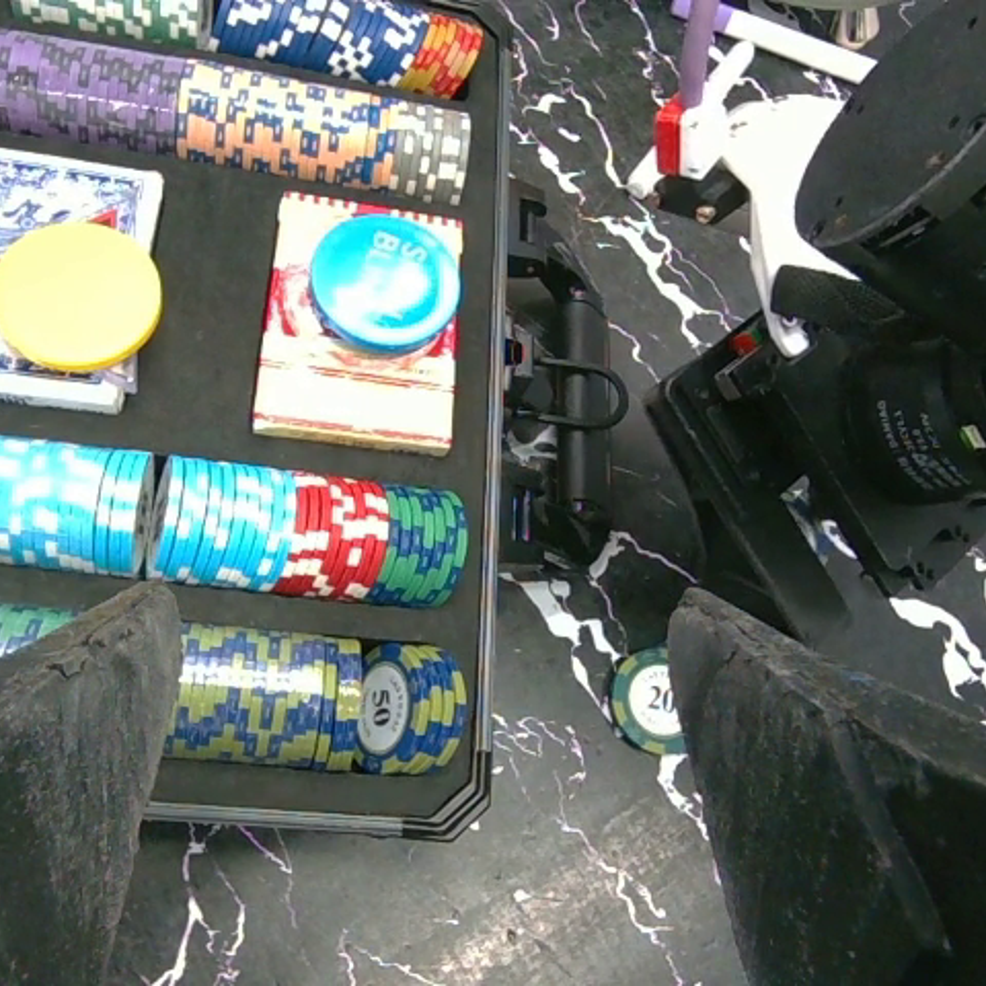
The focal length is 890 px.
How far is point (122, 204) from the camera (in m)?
0.299
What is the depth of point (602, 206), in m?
0.418
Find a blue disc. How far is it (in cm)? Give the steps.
Position in the image: (383, 272)
Opposite edges: (311, 284), (459, 284)
Size in the image = 459 - 311 = 148 px
Actual size: about 4.9 cm
Depth = focal length * actual size / size in the image = 890 * 4.9 / 148 = 29.5 cm
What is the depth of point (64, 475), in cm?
25.7
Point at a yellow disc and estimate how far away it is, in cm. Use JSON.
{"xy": [72, 292], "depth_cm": 27.0}
